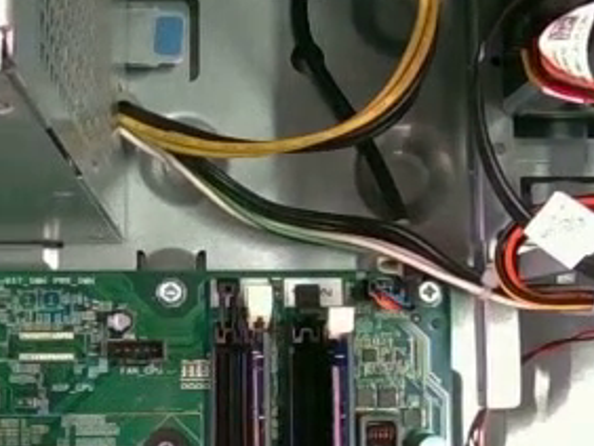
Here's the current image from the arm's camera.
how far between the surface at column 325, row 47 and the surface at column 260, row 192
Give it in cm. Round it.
5

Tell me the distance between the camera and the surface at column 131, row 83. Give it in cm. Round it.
25

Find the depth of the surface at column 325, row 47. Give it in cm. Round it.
26

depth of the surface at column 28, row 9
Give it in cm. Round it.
10

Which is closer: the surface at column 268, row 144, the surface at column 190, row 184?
surface at column 268, row 144

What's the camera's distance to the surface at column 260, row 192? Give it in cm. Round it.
25

